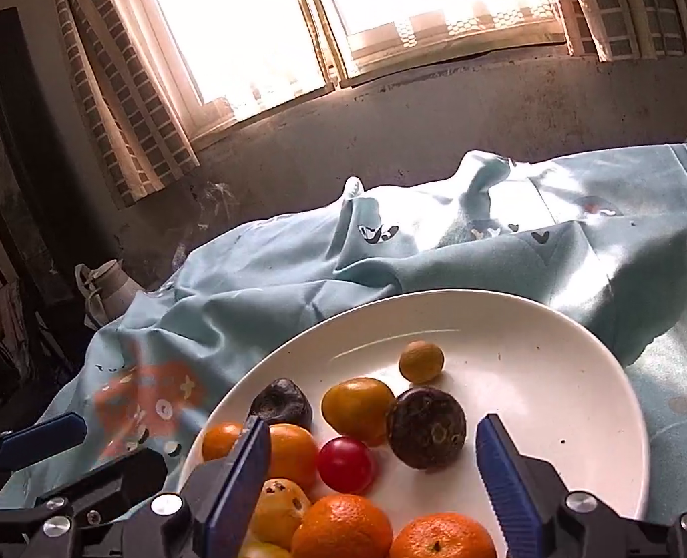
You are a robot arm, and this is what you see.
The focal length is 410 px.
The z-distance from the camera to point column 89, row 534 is 0.065 m.
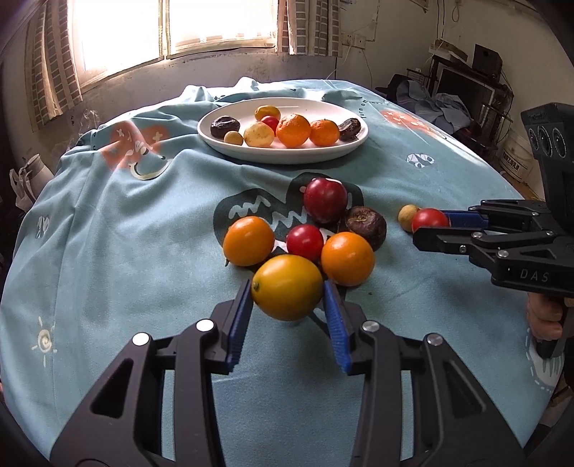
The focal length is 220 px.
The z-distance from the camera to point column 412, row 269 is 0.164 m.
